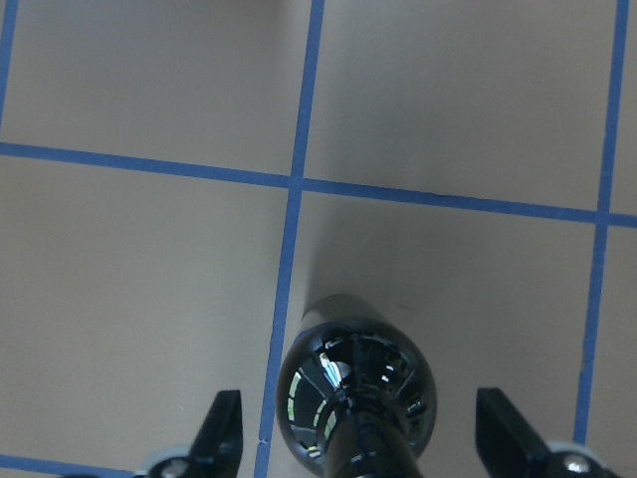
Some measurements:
Input: From where this photo was taken, how far away is the spot at <314, 298>? Spell it out.
Output: Fourteen inches.
Input: I want to know how far the spot at <261, 359> is from the camera. Spell it out.
Output: Fourteen inches.
Input: Tell me if the spot at <52, 291> is beyond 9 inches from the camera.
Output: Yes.
Input: So how far away from us is the spot at <549, 253> in this picture? Spell it out.
Output: Fourteen inches.
Input: Let me know the depth of the spot at <552, 436>. Spell it out.
Output: Fourteen inches.
Input: Looking at this photo, what's the depth of the spot at <198, 170>? Spell it out.
Output: Fourteen inches.
